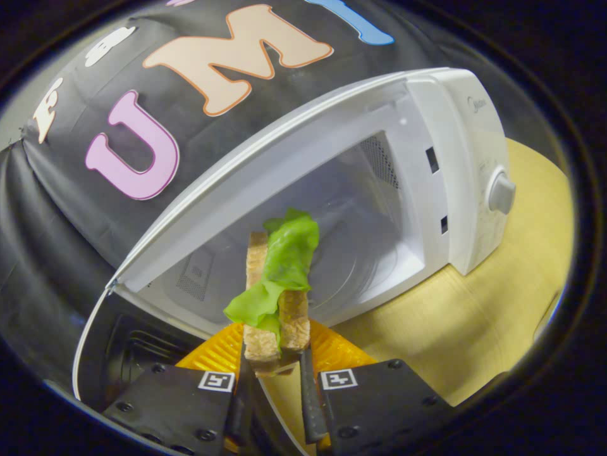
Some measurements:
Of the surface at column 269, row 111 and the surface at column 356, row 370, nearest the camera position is the surface at column 356, row 370.
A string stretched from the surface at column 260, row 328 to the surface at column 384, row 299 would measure 18.3 centimeters.
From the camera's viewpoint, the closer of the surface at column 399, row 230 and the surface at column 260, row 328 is the surface at column 260, row 328.
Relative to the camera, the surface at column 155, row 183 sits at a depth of 38.0 centimeters.
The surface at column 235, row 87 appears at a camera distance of 30.6 centimeters.
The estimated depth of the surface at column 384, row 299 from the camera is 22.4 centimeters.
